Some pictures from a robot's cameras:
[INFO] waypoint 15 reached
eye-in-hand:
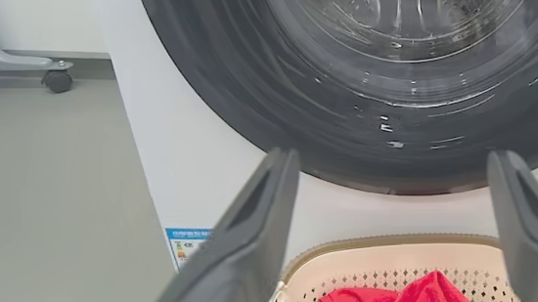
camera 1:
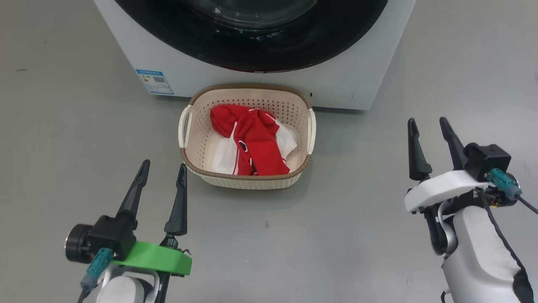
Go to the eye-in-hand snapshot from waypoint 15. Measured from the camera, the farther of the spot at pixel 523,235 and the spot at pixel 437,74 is the spot at pixel 437,74.
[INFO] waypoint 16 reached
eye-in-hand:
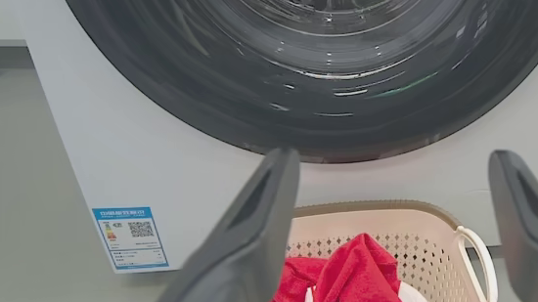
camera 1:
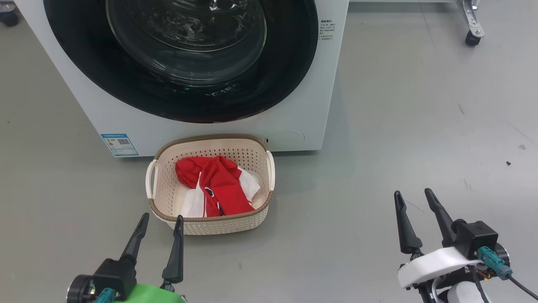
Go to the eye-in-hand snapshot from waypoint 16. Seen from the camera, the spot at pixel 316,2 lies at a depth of 49 cm.
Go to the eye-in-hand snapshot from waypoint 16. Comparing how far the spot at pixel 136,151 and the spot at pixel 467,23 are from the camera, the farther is the spot at pixel 136,151.
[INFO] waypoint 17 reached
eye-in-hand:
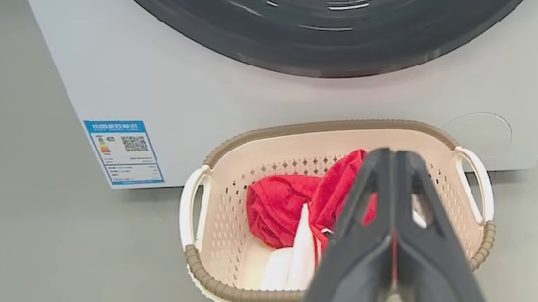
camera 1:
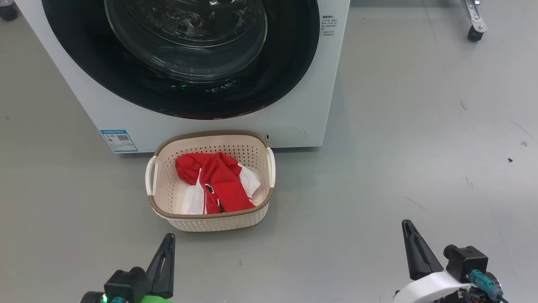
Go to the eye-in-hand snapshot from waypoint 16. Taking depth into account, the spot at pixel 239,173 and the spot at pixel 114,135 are 13 cm apart.
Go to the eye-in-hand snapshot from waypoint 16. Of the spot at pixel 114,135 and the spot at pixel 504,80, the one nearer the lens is the spot at pixel 504,80.
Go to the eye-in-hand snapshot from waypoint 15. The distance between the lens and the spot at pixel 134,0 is 46 cm.
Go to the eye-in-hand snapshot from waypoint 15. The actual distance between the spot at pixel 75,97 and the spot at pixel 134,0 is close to 85 cm.
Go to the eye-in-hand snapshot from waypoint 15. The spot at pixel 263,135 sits 47 cm from the camera.
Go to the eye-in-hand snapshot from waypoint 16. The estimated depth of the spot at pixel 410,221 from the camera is 56 cm.
